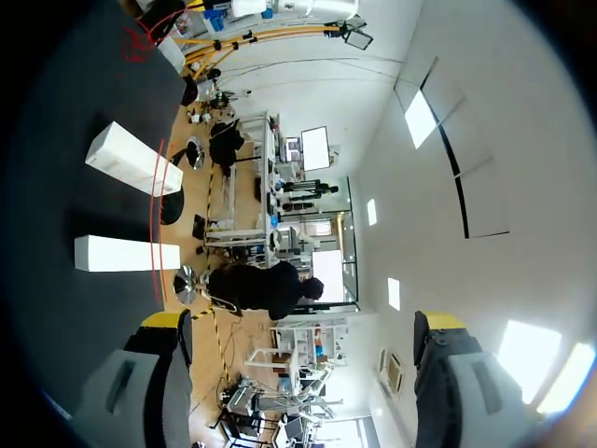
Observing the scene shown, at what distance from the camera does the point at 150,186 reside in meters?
0.40

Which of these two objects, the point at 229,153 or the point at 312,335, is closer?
the point at 229,153

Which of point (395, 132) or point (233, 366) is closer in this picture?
point (233, 366)

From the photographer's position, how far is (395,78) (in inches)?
81.25

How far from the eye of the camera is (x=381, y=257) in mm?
4156

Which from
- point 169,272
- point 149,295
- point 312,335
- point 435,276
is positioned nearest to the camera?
point 149,295

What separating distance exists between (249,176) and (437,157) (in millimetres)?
3225

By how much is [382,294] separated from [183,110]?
478.3cm

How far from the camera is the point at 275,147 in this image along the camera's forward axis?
7.878 feet

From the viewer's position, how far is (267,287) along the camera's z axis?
58.65 inches

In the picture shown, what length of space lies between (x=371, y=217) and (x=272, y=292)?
12.684 feet

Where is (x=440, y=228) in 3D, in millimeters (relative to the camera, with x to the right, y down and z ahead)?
(1583, -3, 1869)

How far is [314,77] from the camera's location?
219.3cm

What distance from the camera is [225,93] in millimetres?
2240

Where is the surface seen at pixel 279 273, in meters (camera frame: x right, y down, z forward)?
(-0.191, 0.361, 1.530)

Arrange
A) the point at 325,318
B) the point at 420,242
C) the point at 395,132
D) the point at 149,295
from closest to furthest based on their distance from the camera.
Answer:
the point at 149,295 → the point at 420,242 → the point at 395,132 → the point at 325,318

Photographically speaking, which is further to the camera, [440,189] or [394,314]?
[394,314]

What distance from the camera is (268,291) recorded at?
4.862ft

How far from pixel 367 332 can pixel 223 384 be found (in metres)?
3.66

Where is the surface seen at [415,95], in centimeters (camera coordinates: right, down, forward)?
(143.2, -169.5, 177.9)

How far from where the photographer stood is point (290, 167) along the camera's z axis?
4.56 m

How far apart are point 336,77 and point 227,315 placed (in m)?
3.59

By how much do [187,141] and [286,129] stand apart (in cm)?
232.4
